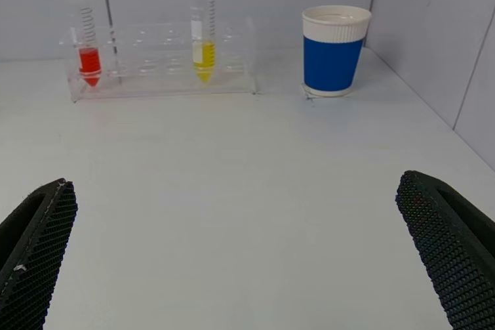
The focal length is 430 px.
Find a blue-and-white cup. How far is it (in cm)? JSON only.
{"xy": [336, 24], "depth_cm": 46.3}
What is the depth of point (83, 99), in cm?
55.3
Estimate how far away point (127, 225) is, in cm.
34.4
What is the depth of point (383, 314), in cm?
26.4
